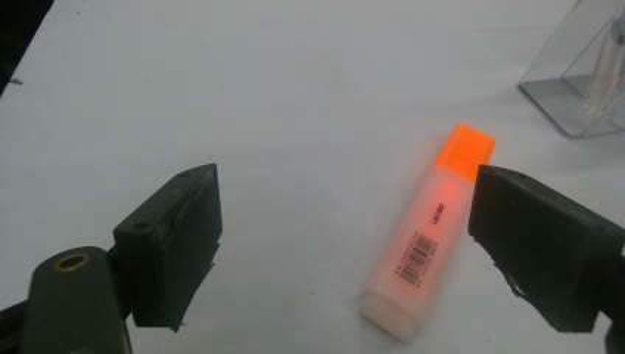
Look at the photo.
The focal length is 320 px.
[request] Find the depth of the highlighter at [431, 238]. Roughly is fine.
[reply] 14 cm
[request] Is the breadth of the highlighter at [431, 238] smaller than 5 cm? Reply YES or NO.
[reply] YES
